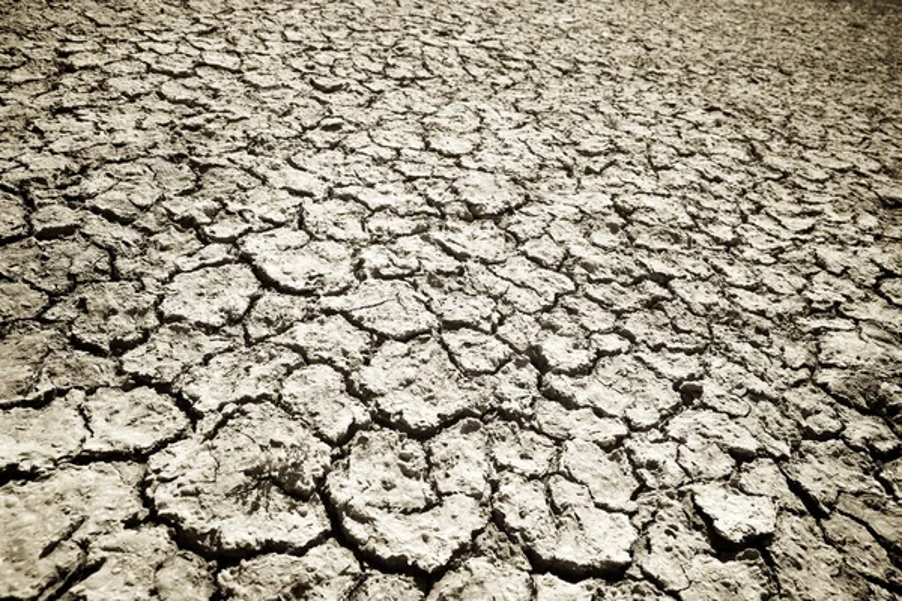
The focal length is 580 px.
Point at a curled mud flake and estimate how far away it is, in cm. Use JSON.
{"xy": [244, 486], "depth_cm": 66.2}
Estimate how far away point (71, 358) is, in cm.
73.9
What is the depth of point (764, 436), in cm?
79.1
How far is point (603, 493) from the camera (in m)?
0.711
